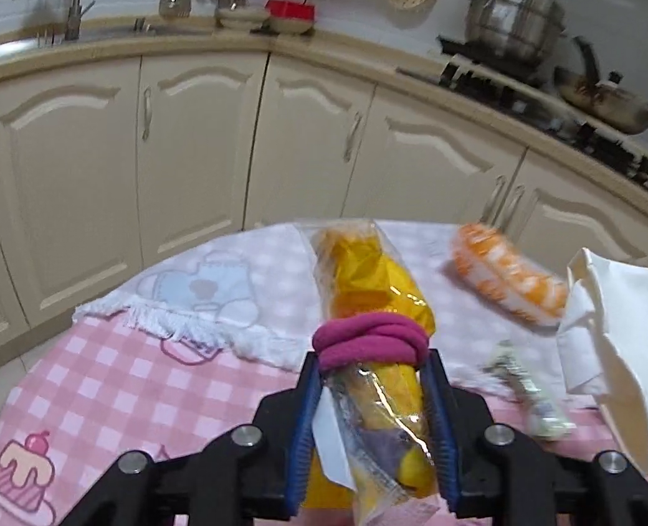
checking depth order, the pink checked table at (105, 398) or the point at (233, 300) nearer the camera? Reply in plain English.
Closer: the pink checked table at (105, 398)

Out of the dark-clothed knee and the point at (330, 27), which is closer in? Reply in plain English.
There isn't a dark-clothed knee in this view.

How far does the small silvery wrapper lie from the point of view of this shot? Reply in plain English.
Approximately 0.217 m.

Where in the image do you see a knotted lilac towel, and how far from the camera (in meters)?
I don't see the knotted lilac towel anywhere in the frame.

Find the distance between the point at (581, 292) and the point at (584, 164). Reply in plain English.
The distance is about 0.690 m.

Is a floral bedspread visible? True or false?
False

